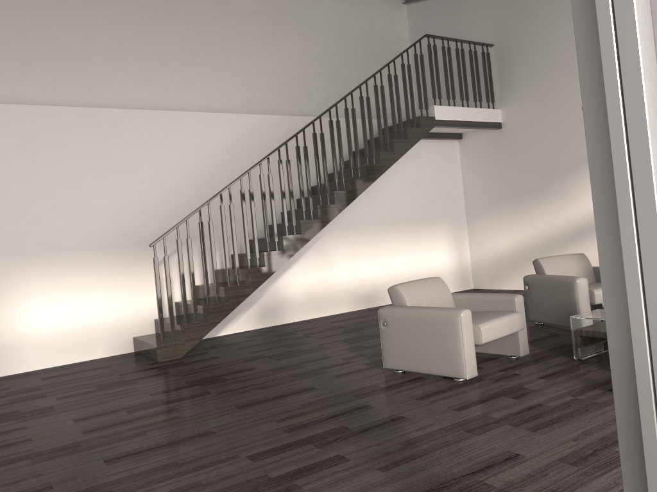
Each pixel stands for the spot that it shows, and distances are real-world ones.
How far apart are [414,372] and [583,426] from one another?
1.68 meters

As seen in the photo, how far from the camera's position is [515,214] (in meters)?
9.30

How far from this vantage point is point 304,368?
17.0ft

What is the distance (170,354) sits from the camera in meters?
6.18

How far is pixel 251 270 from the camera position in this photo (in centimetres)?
676

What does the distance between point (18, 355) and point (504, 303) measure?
17.0 feet

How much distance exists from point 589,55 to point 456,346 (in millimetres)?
3298

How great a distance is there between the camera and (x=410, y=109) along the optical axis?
11010 millimetres

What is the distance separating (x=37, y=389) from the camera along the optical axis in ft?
17.6

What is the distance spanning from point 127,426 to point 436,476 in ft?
7.49

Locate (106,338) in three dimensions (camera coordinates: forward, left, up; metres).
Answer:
(6.77, 2.65, -1.36)

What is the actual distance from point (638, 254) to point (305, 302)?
7.36 metres

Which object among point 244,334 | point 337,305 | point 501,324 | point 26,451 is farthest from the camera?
point 337,305

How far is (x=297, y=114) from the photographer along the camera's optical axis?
9.61 metres

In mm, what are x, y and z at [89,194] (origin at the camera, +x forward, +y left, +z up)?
(6780, 2850, 353)

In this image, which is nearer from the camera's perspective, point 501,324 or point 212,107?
point 501,324

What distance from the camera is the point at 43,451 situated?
3.57 meters

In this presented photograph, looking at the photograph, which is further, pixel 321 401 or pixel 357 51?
pixel 357 51

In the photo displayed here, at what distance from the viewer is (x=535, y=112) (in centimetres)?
886

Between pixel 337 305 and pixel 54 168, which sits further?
pixel 337 305

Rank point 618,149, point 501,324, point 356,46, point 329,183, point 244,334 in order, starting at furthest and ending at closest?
point 356,46
point 329,183
point 244,334
point 501,324
point 618,149

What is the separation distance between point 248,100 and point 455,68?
3792mm

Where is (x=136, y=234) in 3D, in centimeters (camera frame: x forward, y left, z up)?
(705, 237, -13)
